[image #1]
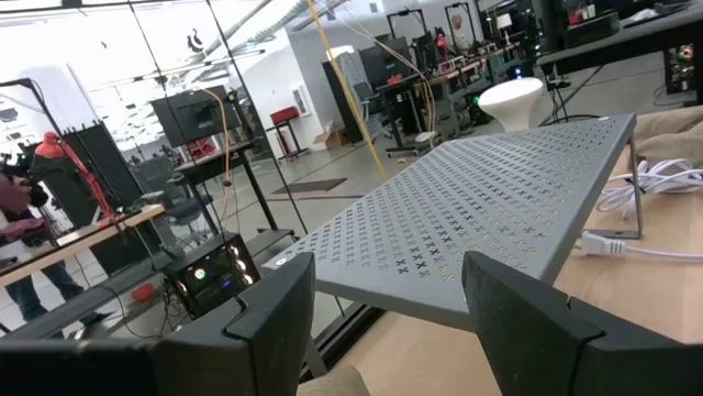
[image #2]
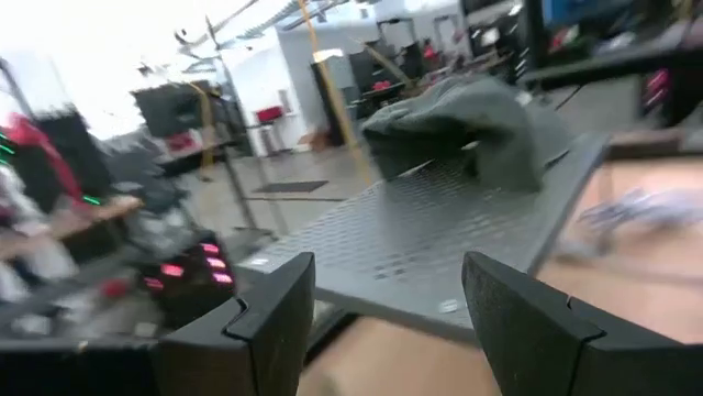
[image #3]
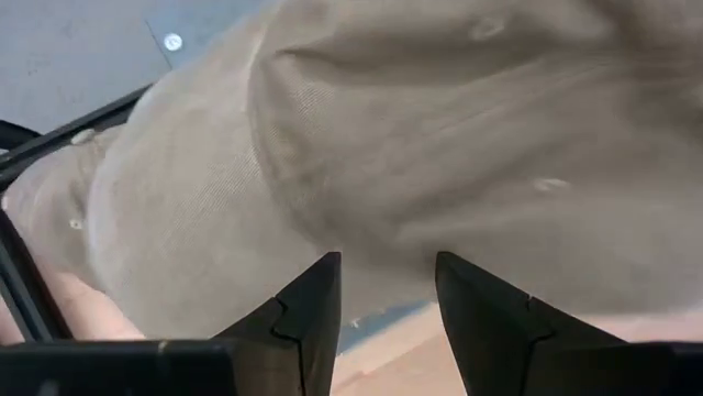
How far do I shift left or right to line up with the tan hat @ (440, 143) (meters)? right 0.019 metres
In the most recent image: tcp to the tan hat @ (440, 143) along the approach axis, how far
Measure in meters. about 0.025 metres
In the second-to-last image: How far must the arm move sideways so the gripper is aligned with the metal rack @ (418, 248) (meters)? right 0.032 metres
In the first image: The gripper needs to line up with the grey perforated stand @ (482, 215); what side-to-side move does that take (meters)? right 0.081 metres
